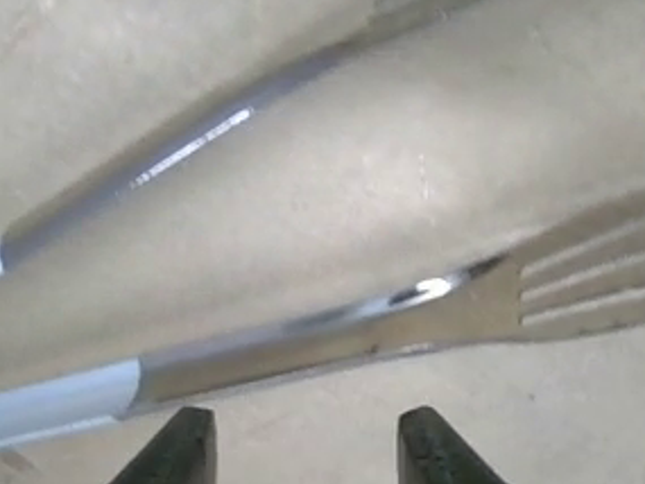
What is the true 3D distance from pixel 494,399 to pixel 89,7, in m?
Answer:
Straight line: 0.125 metres.
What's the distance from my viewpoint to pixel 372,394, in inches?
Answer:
9.2 inches from the camera.
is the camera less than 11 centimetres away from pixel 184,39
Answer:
no
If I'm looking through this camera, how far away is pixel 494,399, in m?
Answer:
Pixel 494,399 sits about 0.229 metres away.
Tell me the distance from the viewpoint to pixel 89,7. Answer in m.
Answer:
I'd estimate 0.206 metres.
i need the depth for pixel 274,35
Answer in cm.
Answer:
Somewhere near 20.2 centimetres.
